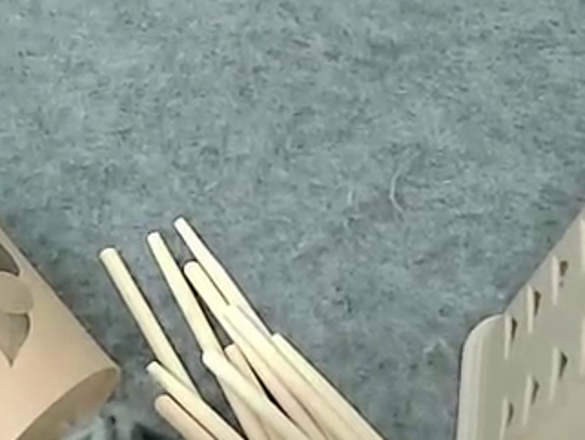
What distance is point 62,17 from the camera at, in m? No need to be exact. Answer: 0.30 m.
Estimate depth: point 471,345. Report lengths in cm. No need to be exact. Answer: 26 cm.
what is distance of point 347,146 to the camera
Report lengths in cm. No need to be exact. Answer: 29 cm.
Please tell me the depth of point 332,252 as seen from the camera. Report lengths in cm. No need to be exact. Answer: 27 cm.
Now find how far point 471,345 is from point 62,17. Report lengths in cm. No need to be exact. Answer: 18 cm.
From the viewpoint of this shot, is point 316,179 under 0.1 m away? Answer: No.
